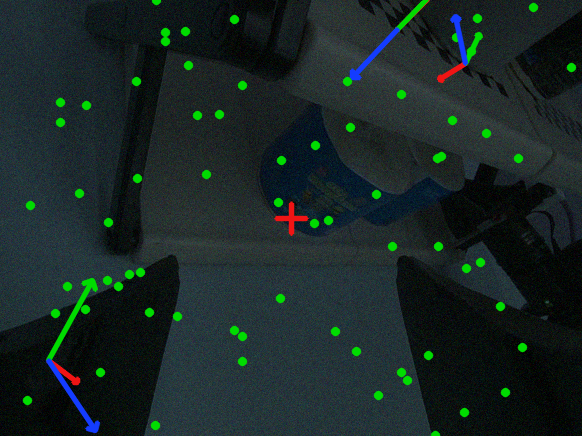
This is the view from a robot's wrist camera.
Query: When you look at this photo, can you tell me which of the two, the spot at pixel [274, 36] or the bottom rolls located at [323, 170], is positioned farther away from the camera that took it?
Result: Between the spot at pixel [274, 36] and the bottom rolls located at [323, 170], the more distant from the lens is the bottom rolls located at [323, 170].
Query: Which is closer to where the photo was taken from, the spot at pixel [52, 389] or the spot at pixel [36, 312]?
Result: Between the spot at pixel [36, 312] and the spot at pixel [52, 389], the nearer to the camera turns out to be the spot at pixel [52, 389].
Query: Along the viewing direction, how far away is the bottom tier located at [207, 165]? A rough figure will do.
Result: Measured from the camera, the bottom tier located at [207, 165] is 366 millimeters away.
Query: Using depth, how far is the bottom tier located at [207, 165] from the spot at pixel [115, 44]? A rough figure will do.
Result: Taking depth into account, the bottom tier located at [207, 165] and the spot at pixel [115, 44] are 150 millimeters apart.
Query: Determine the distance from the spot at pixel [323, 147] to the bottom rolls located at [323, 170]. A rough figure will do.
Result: Straight-line distance, the spot at pixel [323, 147] to the bottom rolls located at [323, 170]: 20 millimeters.
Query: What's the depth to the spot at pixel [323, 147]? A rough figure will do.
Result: The picture puts the spot at pixel [323, 147] at a depth of 316 millimeters.
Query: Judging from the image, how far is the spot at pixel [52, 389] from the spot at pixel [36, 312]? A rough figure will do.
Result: Measured in 3D, the distance from the spot at pixel [52, 389] to the spot at pixel [36, 312] is 218 millimeters.
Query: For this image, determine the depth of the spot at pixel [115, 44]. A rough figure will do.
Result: The distance between the lens and the spot at pixel [115, 44] is 375 millimeters.
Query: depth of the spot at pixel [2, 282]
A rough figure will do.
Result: The z-distance from the camera to the spot at pixel [2, 282] is 246 millimeters.
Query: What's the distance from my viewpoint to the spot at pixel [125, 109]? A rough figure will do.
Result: From the lens, the spot at pixel [125, 109] is about 352 millimeters away.
